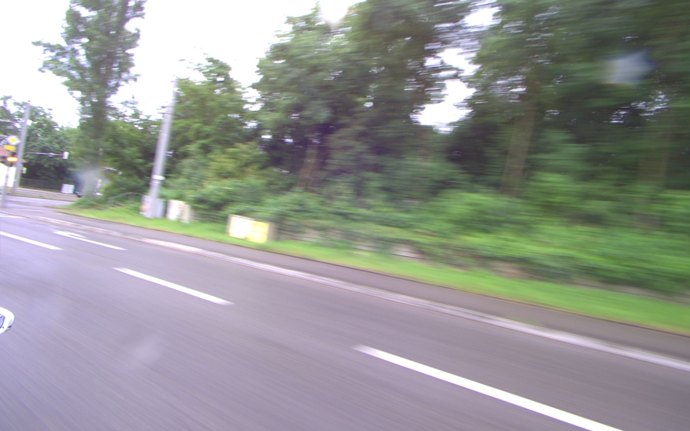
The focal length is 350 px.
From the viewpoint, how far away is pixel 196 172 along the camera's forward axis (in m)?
23.8

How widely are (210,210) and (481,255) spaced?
13.8m

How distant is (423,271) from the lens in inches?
435

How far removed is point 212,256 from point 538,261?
31.4 ft

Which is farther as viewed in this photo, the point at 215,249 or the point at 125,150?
the point at 125,150

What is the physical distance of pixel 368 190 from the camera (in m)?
16.7

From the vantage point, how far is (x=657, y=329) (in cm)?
740

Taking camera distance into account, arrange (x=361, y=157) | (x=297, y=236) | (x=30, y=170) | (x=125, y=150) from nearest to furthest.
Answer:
(x=297, y=236) < (x=361, y=157) < (x=125, y=150) < (x=30, y=170)

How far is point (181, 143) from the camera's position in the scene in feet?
99.5

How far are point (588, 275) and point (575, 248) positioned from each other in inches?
29.7

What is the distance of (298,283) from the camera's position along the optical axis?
866 cm

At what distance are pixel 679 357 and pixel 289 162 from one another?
68.8ft

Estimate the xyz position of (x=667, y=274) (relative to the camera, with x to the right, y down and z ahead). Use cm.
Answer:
(785, 115, 866)

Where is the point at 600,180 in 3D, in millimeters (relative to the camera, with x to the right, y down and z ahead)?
(9360, -1580, 13067)

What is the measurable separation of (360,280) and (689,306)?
26.3 ft

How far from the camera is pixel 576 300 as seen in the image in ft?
28.1

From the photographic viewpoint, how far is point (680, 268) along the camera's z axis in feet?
28.3

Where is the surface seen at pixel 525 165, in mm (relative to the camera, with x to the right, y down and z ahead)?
(9237, -2988, 18298)

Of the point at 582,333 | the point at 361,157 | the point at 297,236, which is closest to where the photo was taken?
the point at 582,333

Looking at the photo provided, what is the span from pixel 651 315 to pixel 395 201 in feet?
33.2

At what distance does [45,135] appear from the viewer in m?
59.8

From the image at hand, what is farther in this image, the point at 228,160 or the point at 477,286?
the point at 228,160
